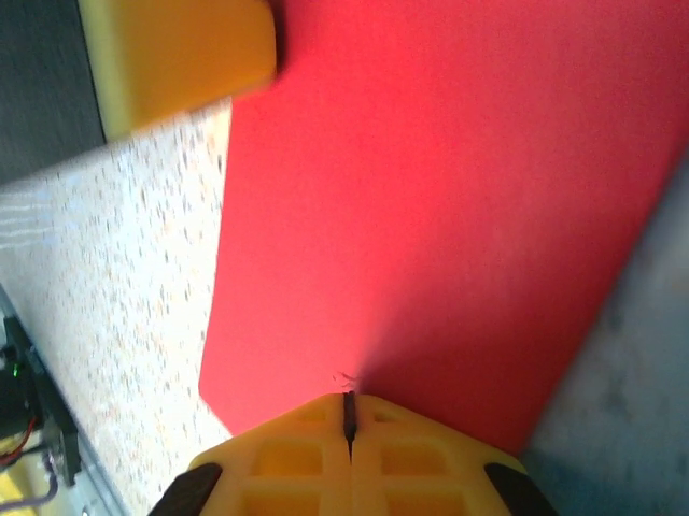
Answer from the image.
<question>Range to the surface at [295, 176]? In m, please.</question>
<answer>0.095 m</answer>
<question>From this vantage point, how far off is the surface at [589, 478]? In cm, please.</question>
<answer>6.3 cm</answer>
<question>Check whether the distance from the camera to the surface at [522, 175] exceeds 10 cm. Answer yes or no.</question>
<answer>no</answer>
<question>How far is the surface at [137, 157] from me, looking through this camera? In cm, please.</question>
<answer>15.4 cm</answer>
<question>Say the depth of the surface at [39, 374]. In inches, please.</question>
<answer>14.7 in</answer>
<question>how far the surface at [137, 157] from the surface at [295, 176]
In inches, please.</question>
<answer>3.5 in</answer>
